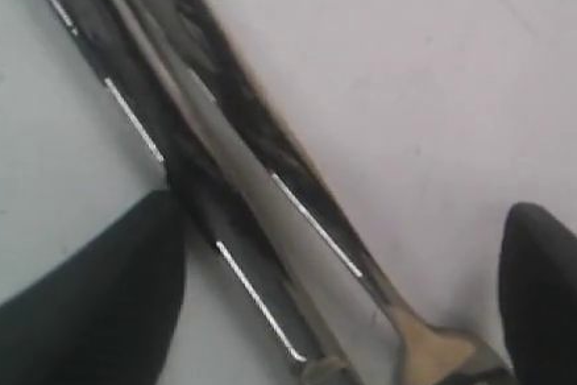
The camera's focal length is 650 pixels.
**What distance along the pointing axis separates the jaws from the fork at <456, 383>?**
0.4in

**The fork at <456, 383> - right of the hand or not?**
yes

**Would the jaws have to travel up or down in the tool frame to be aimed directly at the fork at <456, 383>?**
down

